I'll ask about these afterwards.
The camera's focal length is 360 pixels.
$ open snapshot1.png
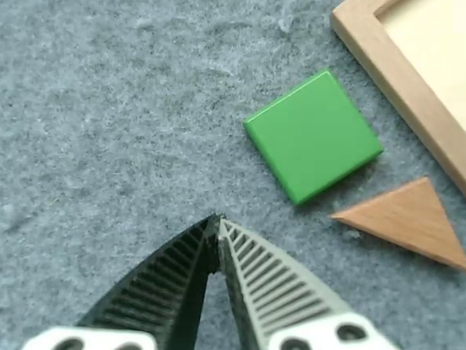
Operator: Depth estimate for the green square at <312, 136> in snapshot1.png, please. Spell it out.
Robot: twelve centimetres
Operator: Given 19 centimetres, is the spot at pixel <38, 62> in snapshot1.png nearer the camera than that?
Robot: yep
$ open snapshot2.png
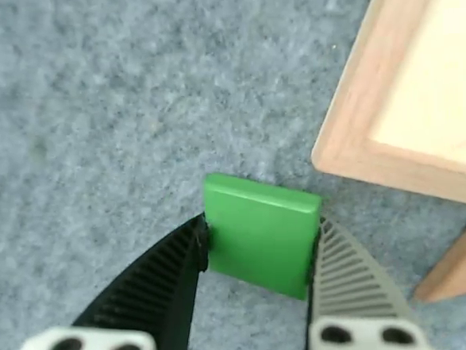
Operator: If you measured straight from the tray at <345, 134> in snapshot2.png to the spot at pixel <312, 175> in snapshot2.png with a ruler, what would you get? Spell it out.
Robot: two centimetres
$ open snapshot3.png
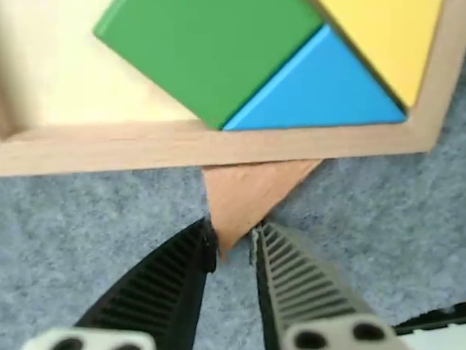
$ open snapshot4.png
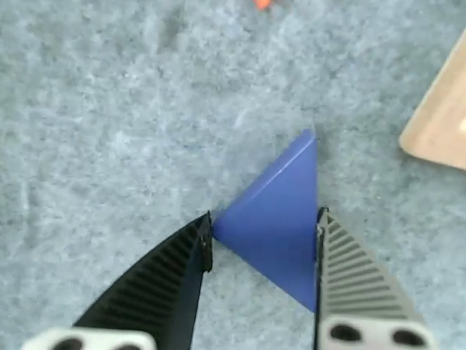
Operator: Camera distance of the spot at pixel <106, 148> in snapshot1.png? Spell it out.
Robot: fourteen centimetres
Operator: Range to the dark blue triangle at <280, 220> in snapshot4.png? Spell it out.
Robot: twelve centimetres
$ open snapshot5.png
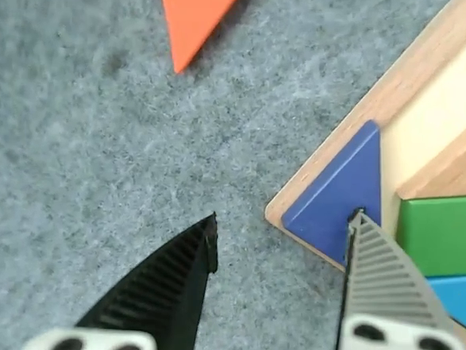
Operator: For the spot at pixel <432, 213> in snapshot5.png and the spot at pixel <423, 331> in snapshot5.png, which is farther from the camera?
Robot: the spot at pixel <432, 213> in snapshot5.png
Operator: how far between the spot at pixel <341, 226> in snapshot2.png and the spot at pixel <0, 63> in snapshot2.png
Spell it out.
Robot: eleven centimetres
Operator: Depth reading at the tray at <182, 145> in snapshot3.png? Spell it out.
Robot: ten centimetres
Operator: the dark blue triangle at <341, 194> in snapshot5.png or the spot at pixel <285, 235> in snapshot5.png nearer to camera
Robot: the dark blue triangle at <341, 194> in snapshot5.png
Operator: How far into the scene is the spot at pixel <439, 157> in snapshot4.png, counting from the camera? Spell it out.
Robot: eleven centimetres
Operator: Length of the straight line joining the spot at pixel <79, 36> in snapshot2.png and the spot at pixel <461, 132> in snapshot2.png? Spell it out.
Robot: eleven centimetres
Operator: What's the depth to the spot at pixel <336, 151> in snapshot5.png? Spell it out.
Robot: thirteen centimetres
